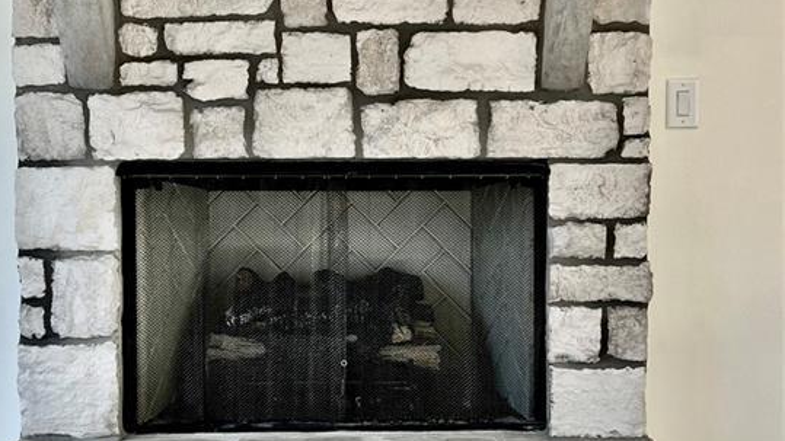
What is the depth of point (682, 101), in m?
2.240
